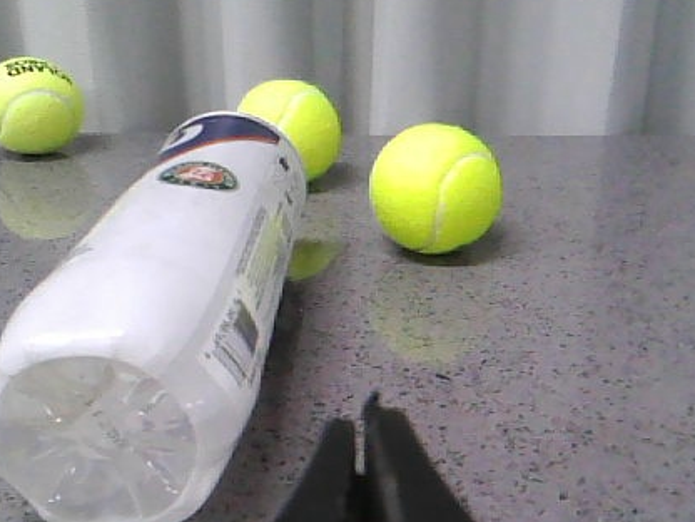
left or right the can	Left
the ball left-right relation to gripper	Right
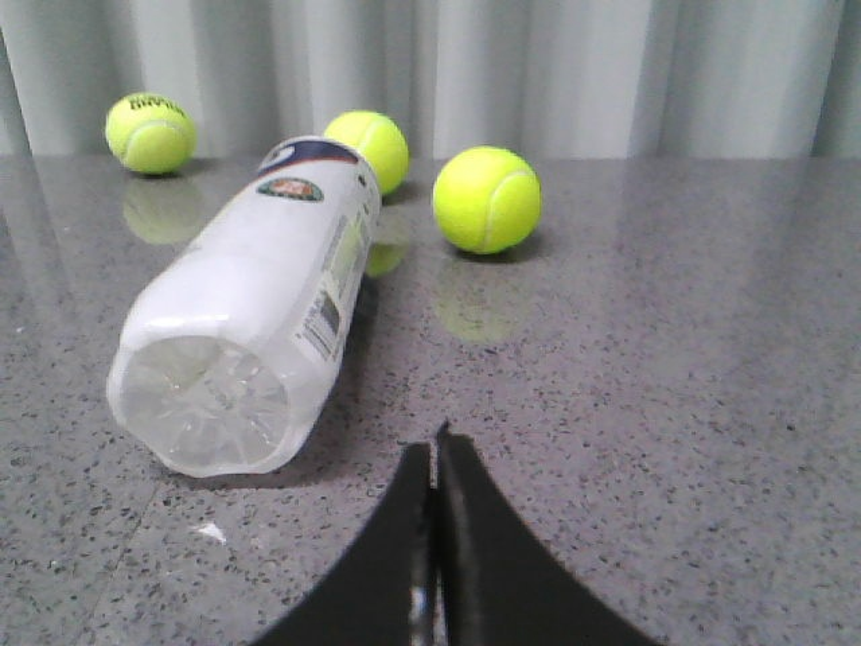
left or right the can	Left
